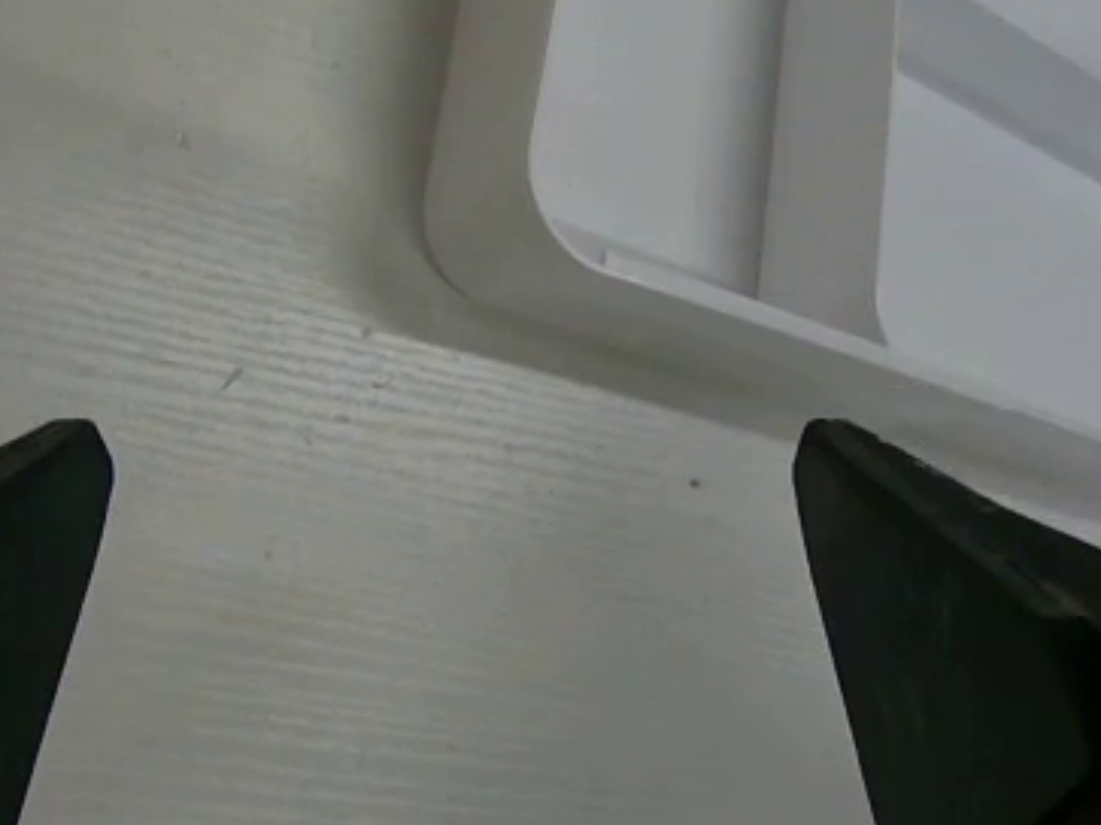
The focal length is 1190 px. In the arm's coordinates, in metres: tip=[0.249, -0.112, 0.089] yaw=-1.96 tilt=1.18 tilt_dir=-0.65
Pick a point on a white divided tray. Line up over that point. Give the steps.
White divided tray: pixel (987, 147)
Where the gripper would land: (227, 490)
Offset right in the picture: about 0.219 m
Offset up in the picture: about 0.106 m
Picture right, in the arm's axes = (cos(yaw), sin(yaw)) = (cos(-1.96), sin(-1.96)) = (-0.379, -0.925)
Picture up, in the arm's axes = (-sin(yaw), cos(yaw)) = (0.925, -0.379)
Move = offset right * picture right + offset up * picture up = 0.219 * (-0.379, -0.925) + 0.106 * (0.925, -0.379) = (0.015, -0.243) m
New position = tip + move = (0.249, -0.112) + (0.015, -0.243) = (0.264, -0.355) m
Length of the move = sqrt(0.015^2 + (-0.243)^2) = 0.243 m
Lined up already (within 0.02 m)? 0.243 >= 0.02, so no
